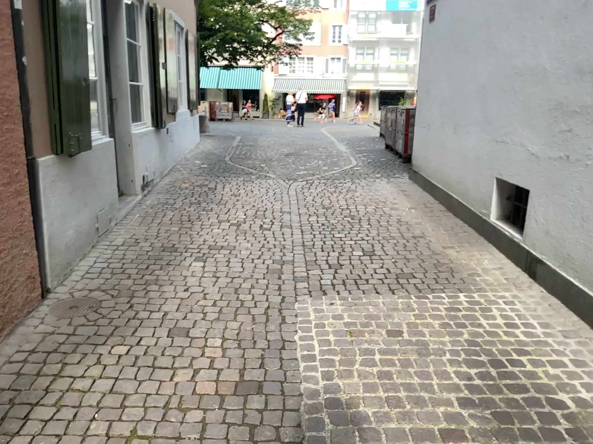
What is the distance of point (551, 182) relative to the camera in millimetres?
3334

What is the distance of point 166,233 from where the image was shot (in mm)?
4461

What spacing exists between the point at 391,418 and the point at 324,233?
2622 mm

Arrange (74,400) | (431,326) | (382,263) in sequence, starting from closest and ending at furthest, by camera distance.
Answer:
(74,400), (431,326), (382,263)

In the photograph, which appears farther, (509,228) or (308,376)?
(509,228)

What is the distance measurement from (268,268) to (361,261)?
2.46 ft

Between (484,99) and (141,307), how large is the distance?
11.4ft

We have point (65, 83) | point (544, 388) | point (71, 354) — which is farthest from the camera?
point (65, 83)

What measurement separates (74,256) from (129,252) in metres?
0.45

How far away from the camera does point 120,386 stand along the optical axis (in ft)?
7.48

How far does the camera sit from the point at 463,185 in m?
4.96

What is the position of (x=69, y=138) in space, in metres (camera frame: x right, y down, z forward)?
(-1.52, -0.57, 3.37)

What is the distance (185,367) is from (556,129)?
9.15 ft

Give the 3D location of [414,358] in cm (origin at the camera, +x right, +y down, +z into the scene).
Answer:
(64, 71, 255)

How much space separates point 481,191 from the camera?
14.8 ft

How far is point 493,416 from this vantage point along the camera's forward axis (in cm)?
212

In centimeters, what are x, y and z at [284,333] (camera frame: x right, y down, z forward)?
(-4, 63, 281)

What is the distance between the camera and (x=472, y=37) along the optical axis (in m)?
4.82

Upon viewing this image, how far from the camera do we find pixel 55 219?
3.24 metres

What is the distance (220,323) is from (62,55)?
2009mm

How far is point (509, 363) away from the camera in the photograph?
2510 mm

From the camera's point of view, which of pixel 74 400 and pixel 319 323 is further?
pixel 319 323
